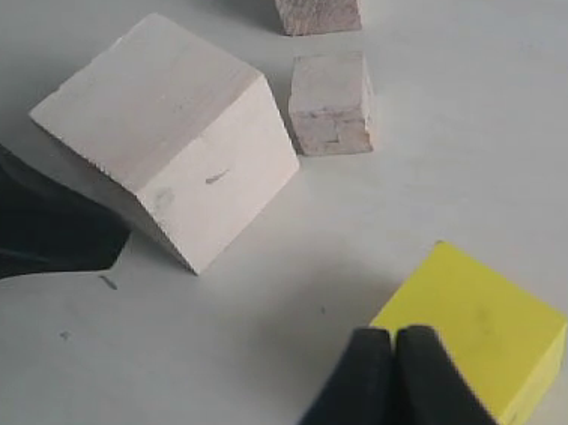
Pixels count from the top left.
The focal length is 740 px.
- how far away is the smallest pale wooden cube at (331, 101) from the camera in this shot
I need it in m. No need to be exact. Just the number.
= 0.38
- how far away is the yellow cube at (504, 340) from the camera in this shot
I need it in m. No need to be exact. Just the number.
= 0.28
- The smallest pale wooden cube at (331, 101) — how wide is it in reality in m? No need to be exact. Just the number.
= 0.04
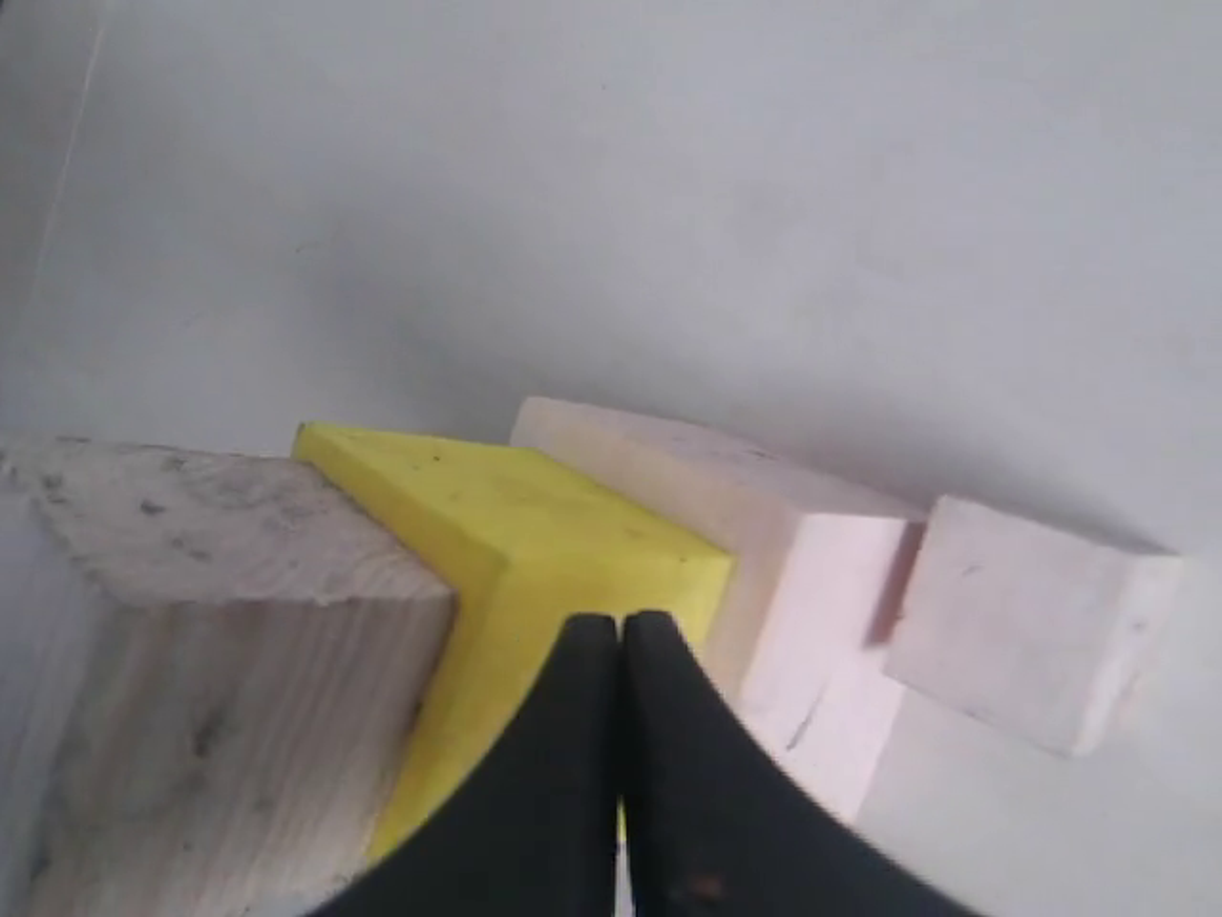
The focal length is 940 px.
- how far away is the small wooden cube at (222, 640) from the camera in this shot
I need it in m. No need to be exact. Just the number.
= 0.11
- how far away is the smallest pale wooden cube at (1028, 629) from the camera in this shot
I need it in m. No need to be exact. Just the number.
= 0.18
